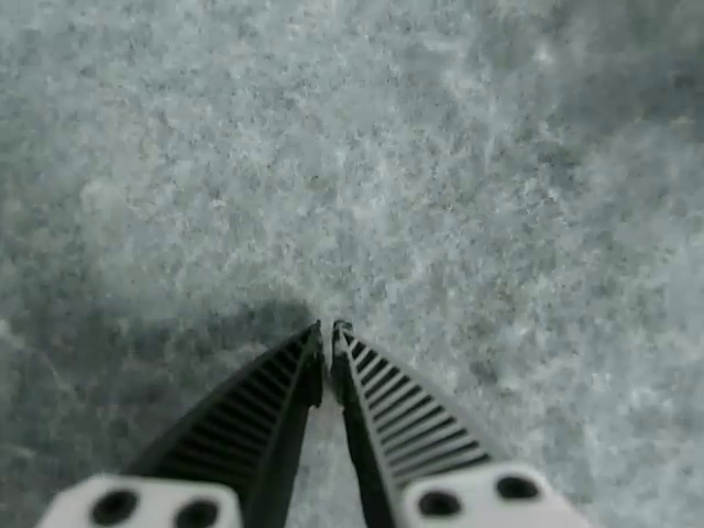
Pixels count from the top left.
Could you estimate how far the grey carpet seen at x=440, y=165 is from the camera? Maybe 14.8 centimetres.
Tell me if point x=80, y=278 is nearer to the camera than 20 centimetres. Return a boolean. true
how about point x=226, y=362, is it farther than 9 centimetres from the camera
Return a boolean. true
Say how far the grey carpet seen at x=440, y=165 is from point x=386, y=400. ~7.9 centimetres
What's nearer the camera in this picture, point x=569, y=417 or point x=386, y=400? Point x=386, y=400, I think.
What is the depth value of point x=406, y=408? I'd say 9.3 centimetres.
How far is point x=312, y=34 from point x=406, y=408? About 12.0 centimetres, straight-line.
